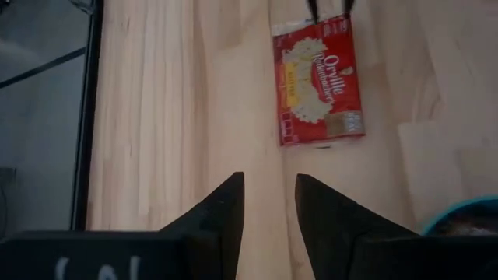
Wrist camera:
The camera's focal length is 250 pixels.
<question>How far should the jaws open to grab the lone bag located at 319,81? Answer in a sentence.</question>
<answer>The real-world width of the lone bag located at 319,81 is close to 100 mm.</answer>
